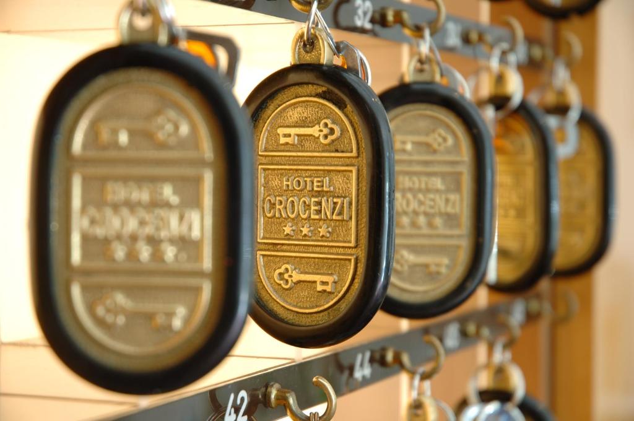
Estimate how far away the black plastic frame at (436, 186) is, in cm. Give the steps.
Edge pixels: (436, 82), (439, 315)
Real span ≈ 8.2 cm
Apparent span = √((439 - 436)² + (315 - 82)²) = 233 px
Focal length ≈ 1790 px
Distance = focal length · real span / apparent span = 1790 · 8.2 / 233 = 63.0 cm
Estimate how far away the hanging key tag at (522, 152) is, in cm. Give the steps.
Edge pixels: (506, 42), (522, 291)
Real span ≈ 10.5 cm
Apparent span = √((522 - 506)² + (291 - 42)²) = 250 px
Distance = focal length · real span / apparent span = 1790 · 10.5 / 250 = 75.2 cm
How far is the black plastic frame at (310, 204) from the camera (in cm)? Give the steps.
Edge pixels: (317, 63), (325, 347)
Real span ≈ 8.7 cm
Apparent span = √((325 - 317)² + (347 - 63)²) = 284 px
Distance = focal length · real span / apparent span = 1790 · 8.7 / 284 = 54.8 cm
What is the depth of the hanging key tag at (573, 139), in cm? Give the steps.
Edge pixels: (563, 33), (595, 265)
Real span ≈ 11.4 cm
Apparent span = √((595 - 563)² + (265 - 33)²) = 234 px
Distance = focal length · real span / apparent span = 1790 · 11.4 / 234 = 87.2 cm
